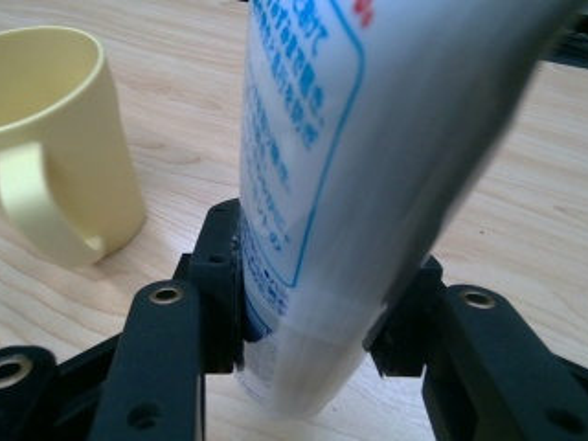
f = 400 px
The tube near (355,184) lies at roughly five centimetres from the camera.
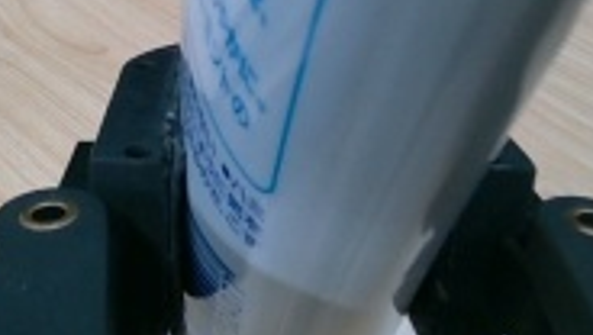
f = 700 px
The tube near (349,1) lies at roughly five centimetres from the camera.
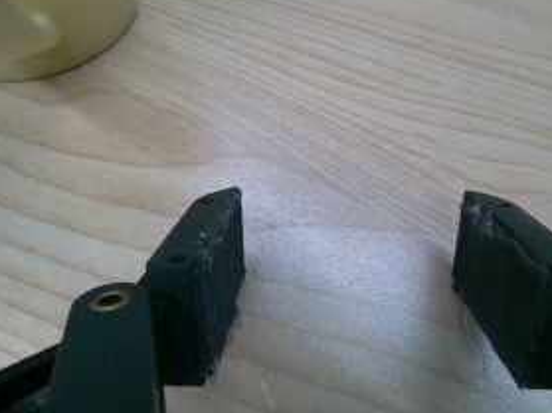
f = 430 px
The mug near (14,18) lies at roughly eleven centimetres from the camera.
